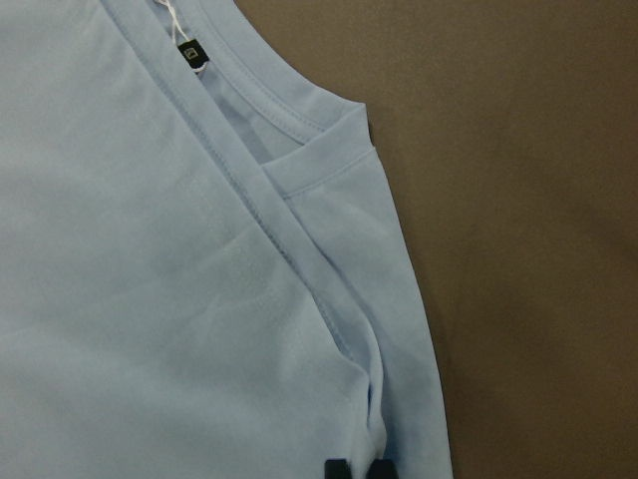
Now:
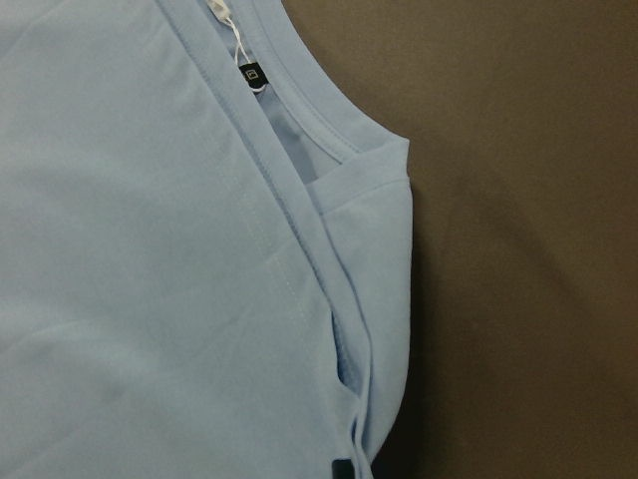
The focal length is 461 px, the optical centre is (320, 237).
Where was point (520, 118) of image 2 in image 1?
[550, 143]
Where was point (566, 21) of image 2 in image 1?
[604, 27]
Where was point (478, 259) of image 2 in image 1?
[501, 314]
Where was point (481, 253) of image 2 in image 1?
[505, 307]
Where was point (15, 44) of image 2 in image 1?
out of view
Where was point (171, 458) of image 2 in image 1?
out of view
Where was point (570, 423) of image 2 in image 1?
out of view
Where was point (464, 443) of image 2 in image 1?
out of view
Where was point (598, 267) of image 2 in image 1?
out of view
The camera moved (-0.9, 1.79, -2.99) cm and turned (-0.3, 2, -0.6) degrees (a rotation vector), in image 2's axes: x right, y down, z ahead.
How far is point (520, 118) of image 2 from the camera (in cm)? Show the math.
Match in image 1: (550, 143)
Lens distortion: small
Corrected for the turn = (550, 143) rotated by (0.3, -2, 0.6) degrees = (531, 144)
Shift in y = 144 − 118 = 26 px
Pixels from centre = 144 − 237 = -93 px
Depth = (focal length × move down − pixels from centre × move ahead) / shift = (461 × 1.79 − (-93) × (-2.99)) / 26 = (825.19 − 278.07) / 26 = 547.12 / 26 = 21.0 cm
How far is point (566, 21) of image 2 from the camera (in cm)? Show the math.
Match in image 1: (604, 27)
Lens distortion: small
Corrected for the turn = (604, 27) rotated by (0.3, -2, 0.6) degrees = (585, 31)
Shift in x = 585 − 566 = 19 px
Pixels from centre = 585 − 320 = 265 px
Depth = (focal length × move right − pixels from centre × move ahead) / shift = (461 × (-0.9) − 265 × (-2.99)) / 19 = (-414.9 − (-792.35)) / 19 = 377.45 / 19 = 19.9 cm
